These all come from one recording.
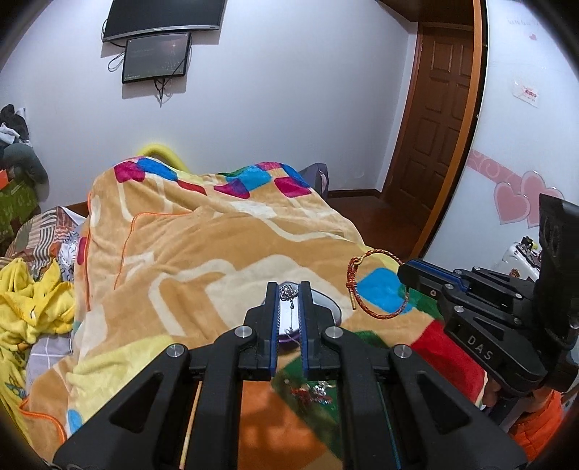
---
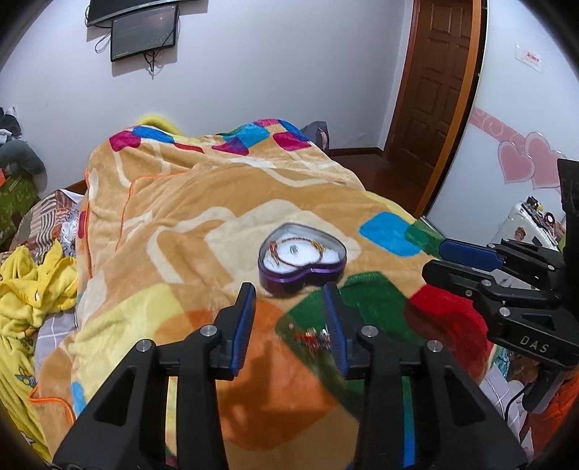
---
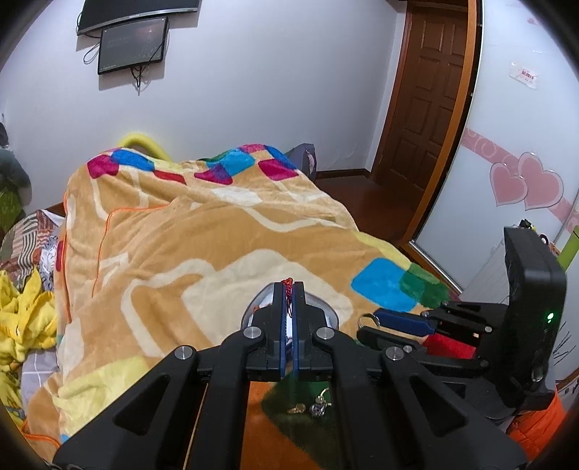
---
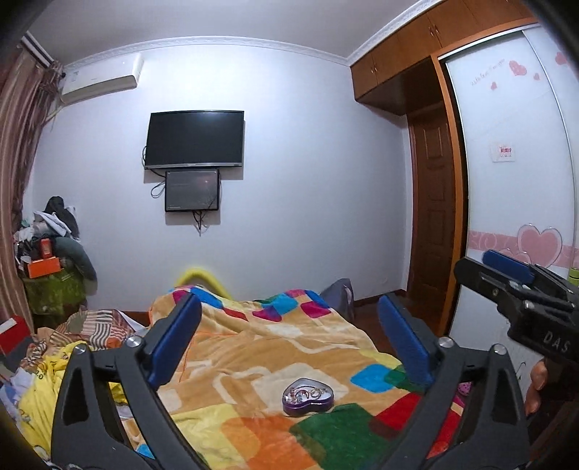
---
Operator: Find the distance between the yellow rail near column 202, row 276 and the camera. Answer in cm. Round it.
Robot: 149 cm
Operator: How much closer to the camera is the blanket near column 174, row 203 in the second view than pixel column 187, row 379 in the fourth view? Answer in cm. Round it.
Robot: 9 cm
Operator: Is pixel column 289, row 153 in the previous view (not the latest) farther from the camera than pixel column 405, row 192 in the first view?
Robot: No
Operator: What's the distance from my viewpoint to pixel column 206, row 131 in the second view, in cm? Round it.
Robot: 128 cm
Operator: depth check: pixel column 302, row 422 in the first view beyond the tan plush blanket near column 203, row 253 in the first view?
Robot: No
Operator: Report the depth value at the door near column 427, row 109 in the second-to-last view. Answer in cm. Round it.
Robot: 136 cm
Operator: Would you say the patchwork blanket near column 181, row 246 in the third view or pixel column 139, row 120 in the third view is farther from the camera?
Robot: Pixel column 139, row 120 in the third view
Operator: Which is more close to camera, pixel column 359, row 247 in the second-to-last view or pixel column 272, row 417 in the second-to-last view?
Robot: Pixel column 272, row 417 in the second-to-last view
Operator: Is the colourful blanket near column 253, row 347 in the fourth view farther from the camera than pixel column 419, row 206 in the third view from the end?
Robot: No
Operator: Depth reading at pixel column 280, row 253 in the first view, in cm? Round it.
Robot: 38 cm
